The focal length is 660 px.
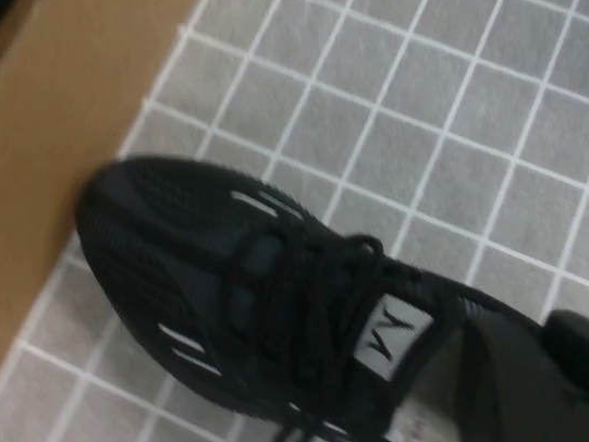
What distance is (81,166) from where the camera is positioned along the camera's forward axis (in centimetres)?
32.3

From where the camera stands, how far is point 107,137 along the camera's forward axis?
337 millimetres

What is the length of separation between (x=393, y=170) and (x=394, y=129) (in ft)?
0.08

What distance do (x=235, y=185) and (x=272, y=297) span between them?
0.07 m

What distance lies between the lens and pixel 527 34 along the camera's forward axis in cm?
36.2

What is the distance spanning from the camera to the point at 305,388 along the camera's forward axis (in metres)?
0.25

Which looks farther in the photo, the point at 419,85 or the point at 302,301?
the point at 419,85

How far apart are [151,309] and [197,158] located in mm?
95

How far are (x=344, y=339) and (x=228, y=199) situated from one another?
0.311 feet

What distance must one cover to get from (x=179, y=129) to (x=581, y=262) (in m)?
0.22

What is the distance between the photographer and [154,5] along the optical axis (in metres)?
0.33

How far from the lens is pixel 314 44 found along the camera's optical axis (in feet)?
1.20

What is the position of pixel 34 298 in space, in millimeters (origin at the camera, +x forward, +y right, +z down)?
(335, -134, 40)

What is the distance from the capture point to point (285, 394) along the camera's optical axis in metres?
0.26

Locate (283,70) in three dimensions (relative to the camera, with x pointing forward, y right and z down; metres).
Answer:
(0.364, -0.006, -0.084)

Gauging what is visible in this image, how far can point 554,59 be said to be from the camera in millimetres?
358

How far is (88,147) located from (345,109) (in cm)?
13.6

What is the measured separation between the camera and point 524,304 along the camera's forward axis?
1.065 ft

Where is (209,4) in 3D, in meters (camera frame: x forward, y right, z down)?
(0.373, -0.048, -0.123)
